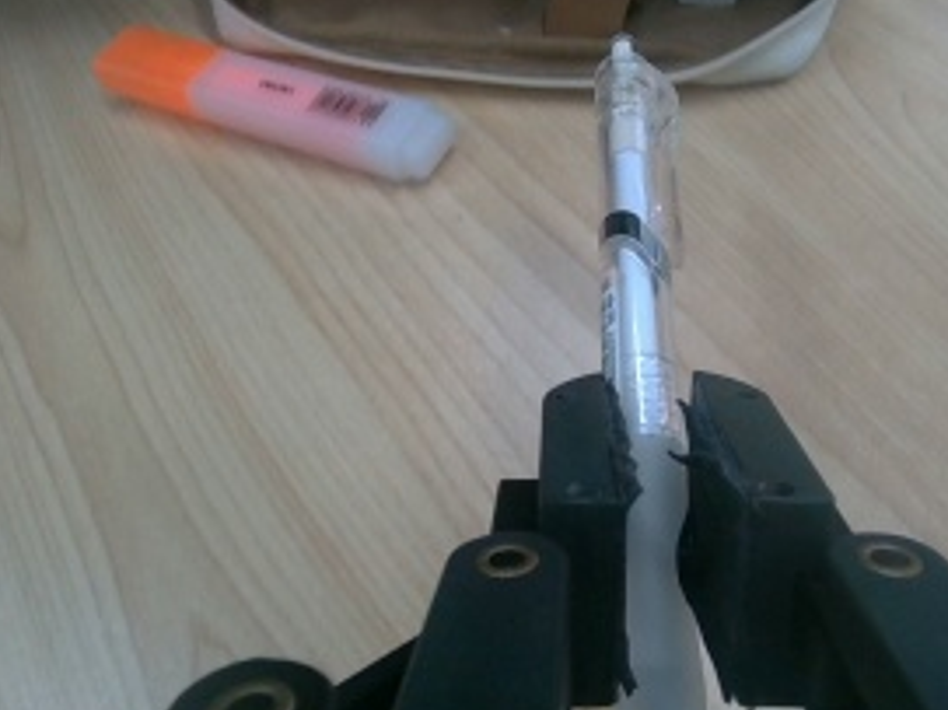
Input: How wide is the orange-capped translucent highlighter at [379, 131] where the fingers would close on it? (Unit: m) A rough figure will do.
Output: Approximately 0.02m
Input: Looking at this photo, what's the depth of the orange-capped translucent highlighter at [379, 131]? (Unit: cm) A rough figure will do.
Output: Approximately 21cm
